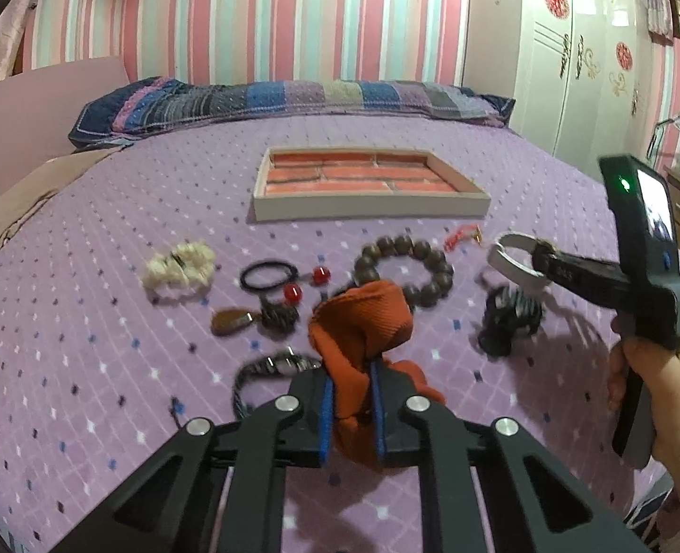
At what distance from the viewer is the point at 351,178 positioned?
1.545 feet

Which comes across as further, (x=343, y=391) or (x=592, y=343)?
(x=592, y=343)

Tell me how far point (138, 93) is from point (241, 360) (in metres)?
1.601

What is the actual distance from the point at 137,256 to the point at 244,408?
241mm

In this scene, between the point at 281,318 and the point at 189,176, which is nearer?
the point at 281,318

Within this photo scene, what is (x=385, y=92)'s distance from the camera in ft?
3.533

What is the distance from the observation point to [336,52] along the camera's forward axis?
137.7 cm

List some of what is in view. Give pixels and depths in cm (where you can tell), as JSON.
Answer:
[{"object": "cream ruffled fabric scrunchie", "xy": [179, 268], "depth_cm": 21.7}, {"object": "purple diamond-patterned bedspread", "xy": [114, 340], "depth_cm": 19.0}, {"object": "dark braided cord bracelet", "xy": [267, 369]}, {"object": "brown teardrop stone pendant", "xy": [230, 321], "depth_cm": 21.4}, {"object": "black crocheted band", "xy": [511, 314]}, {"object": "rust-orange ribbed fabric scrunchie", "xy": [359, 330], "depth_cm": 10.0}]

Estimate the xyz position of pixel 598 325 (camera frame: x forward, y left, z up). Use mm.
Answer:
(211, -268, -53)

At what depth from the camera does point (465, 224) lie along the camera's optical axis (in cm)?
36.4

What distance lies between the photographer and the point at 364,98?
1.058 m

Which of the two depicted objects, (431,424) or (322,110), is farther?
(322,110)

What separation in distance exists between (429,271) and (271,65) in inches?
68.96

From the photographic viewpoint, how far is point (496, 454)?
5.3cm

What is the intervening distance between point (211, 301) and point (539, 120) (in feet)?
5.759

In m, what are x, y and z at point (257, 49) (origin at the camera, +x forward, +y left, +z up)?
(1.302, 0.508, 1.347)

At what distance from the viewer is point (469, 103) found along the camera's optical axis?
46.58 inches

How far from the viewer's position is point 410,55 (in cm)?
141.0
